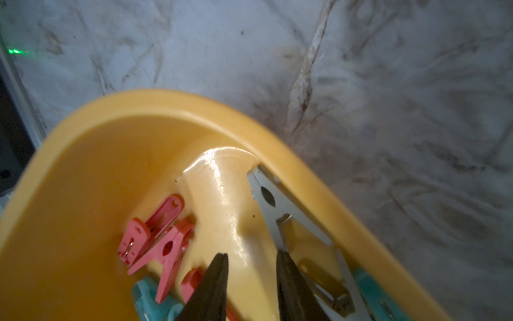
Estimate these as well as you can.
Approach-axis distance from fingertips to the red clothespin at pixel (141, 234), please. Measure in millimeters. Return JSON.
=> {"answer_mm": 14}
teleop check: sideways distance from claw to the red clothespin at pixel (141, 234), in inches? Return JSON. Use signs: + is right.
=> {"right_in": -3}
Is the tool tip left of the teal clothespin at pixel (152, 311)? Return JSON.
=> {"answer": false}
